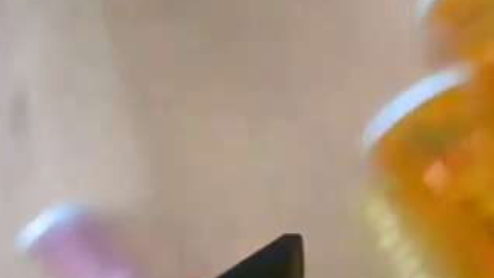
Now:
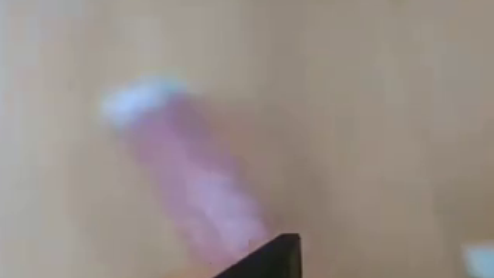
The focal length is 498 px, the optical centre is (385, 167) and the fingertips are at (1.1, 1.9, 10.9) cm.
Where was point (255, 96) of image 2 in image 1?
[146, 207]
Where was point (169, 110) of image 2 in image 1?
[77, 226]
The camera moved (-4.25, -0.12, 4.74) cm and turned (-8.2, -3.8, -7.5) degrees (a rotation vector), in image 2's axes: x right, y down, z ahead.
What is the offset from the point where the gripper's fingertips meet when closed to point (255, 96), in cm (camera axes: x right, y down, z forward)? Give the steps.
Same point in image 1: (146, 207)
Lens distortion: small
Corrected for the turn = (146, 207) rotated by (8.2, 3.8, 7.5) degrees = (186, 107)
Parallax in x = 186 - 255 = -69 px
Pixels from centre = 186 - 385 = -199 px
Depth = (focal length × move right - pixels from centre × move ahead) / parallax = (498 × (-4.25) - (-199) × 4.74) / (-69) = (-2116.5 - (-943.26)) / (-69) = -1173.24 / (-69) = 17.0 cm
Right of the camera = (x - centre x) × depth / focal length = (255 - 385) × 17.0 / 498 = -4.4 cm
Down from the camera = (y - centre y) × depth / focal length = (96 - 167) × 17.0 / 498 = -2.4 cm
From the fingertips = (right, down, depth) - fingertips = (-4.4, -2.4, 17.0) - (1.1, 1.9, 10.9) = (-5.5, -4.3, 6.1) cm
Would closing now pinch that exact spot? no
